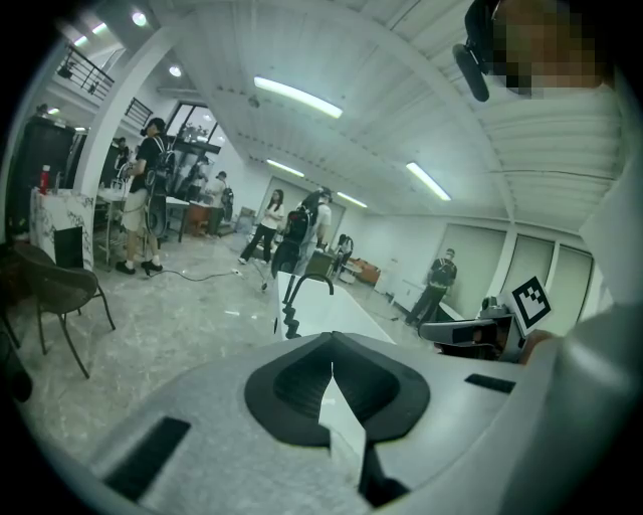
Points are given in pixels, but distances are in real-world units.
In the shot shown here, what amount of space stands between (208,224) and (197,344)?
143.09 inches

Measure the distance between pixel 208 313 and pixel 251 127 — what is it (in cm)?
395.9

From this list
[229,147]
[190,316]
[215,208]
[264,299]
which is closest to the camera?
[190,316]

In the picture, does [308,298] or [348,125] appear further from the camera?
[348,125]

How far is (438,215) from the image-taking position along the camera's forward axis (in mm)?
3550

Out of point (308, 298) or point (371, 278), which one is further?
point (371, 278)

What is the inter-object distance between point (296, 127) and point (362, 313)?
11.052ft

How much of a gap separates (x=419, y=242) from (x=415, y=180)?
1848mm

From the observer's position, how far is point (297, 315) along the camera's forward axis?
1.43m

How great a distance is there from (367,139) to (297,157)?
2.35m

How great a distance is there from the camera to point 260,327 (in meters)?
1.33

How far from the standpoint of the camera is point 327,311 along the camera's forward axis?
1540 millimetres

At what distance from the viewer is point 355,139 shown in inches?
89.87

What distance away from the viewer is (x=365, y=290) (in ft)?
13.63

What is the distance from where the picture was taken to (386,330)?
2236 mm

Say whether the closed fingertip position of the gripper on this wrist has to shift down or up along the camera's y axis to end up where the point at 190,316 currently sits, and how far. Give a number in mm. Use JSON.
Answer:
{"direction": "down", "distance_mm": 453}

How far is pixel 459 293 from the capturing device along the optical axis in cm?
261.8

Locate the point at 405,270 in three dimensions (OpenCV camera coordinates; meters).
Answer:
(2.251, 0.347, 4.074)

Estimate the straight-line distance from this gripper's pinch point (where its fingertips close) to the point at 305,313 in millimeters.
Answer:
1456

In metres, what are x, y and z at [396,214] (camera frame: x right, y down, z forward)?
(2.401, -1.493, 4.888)

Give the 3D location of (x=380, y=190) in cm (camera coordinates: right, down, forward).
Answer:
(151.2, -190.5, 396.9)

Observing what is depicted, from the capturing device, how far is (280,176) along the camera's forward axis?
16.244 feet

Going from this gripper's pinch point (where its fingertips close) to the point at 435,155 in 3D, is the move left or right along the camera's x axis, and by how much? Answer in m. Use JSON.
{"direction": "right", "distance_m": 1.656}

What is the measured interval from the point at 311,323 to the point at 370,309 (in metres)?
1.80

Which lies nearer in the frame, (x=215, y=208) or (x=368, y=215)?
(x=215, y=208)

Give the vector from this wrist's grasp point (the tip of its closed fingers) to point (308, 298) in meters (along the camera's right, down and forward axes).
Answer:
(-0.184, 0.348, 1.368)

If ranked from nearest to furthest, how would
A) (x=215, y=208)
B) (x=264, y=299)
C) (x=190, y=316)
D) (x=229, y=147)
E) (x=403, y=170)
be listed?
(x=190, y=316), (x=264, y=299), (x=403, y=170), (x=215, y=208), (x=229, y=147)
